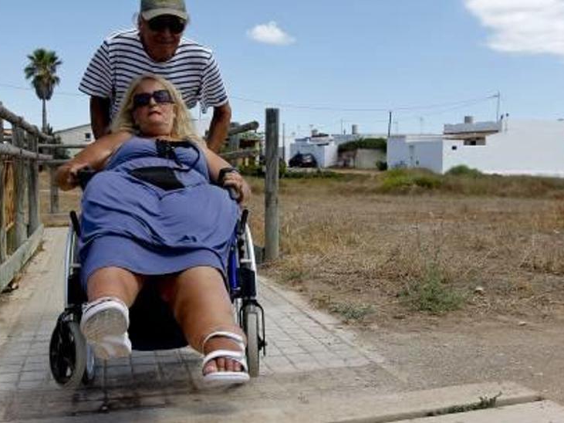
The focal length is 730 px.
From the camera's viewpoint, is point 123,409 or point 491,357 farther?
point 491,357

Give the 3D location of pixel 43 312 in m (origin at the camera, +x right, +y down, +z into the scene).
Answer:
(-1.61, 0.68, 4.86)

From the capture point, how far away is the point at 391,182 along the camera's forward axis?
3196 cm

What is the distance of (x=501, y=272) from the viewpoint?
6235 mm

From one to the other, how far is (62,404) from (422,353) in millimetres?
1919

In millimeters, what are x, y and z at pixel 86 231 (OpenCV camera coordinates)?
(-751, 79, 2778)

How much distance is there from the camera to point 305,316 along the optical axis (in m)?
4.78

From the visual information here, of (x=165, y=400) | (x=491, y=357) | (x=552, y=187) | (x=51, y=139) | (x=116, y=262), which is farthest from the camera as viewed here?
(x=552, y=187)

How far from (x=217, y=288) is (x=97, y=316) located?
0.46 metres

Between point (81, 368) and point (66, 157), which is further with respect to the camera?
point (66, 157)

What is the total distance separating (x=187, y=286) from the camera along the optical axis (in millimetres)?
2643

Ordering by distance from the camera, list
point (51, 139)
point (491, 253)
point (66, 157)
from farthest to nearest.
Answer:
point (66, 157) > point (51, 139) > point (491, 253)

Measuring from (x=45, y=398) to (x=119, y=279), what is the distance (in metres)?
0.91

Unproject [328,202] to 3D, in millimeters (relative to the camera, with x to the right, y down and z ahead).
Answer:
(1309, -253, 20866)

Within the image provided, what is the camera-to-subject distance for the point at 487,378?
3.54 meters

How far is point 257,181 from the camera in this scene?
23395 millimetres

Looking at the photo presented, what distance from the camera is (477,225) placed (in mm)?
11381

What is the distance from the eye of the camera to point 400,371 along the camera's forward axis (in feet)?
11.8

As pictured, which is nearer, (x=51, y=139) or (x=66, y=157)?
(x=51, y=139)

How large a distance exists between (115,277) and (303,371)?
133cm

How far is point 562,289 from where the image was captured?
18.6 feet

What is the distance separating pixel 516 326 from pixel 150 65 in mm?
2761

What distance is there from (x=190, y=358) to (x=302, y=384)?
674mm
